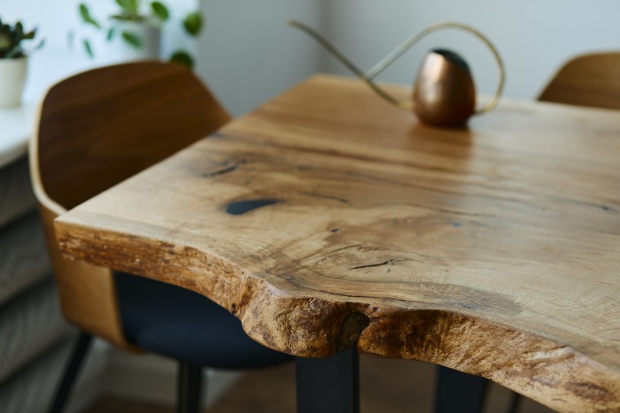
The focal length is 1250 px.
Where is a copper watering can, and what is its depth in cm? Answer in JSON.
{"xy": [433, 78], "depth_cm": 180.2}
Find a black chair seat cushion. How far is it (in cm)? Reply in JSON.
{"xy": [187, 326], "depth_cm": 173.7}
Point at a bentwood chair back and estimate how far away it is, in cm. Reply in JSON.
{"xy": [108, 155], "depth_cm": 189.0}
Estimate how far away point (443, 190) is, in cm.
155.0
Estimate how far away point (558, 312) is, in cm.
127.3
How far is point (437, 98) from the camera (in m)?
1.784
